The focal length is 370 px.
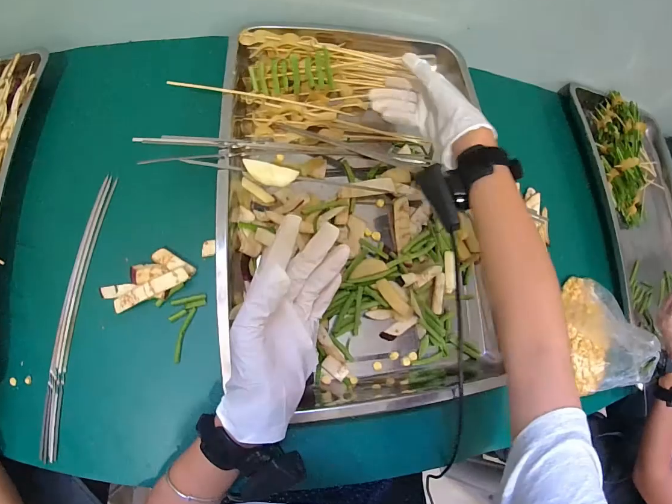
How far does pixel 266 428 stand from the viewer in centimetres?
27.2

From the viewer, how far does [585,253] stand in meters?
0.515

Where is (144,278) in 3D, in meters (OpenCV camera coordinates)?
(-0.202, 0.029, 0.356)

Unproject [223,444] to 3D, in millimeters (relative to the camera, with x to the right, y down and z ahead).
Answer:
(-95, 163, 274)

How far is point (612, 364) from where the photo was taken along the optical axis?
42.7 centimetres

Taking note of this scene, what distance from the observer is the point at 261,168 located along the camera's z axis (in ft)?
1.248

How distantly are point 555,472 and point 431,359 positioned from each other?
0.235 metres

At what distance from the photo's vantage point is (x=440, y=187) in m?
0.370

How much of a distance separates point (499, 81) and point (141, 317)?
2.284ft

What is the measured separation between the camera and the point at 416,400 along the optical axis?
35.4 centimetres

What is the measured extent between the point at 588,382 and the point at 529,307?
296 millimetres

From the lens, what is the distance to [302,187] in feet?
1.419

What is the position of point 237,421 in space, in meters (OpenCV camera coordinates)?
(-0.080, 0.138, 0.272)

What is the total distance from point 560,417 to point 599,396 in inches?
14.66

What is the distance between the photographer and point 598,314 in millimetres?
443

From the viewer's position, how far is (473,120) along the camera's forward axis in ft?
1.103

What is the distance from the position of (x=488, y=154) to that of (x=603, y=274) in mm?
376
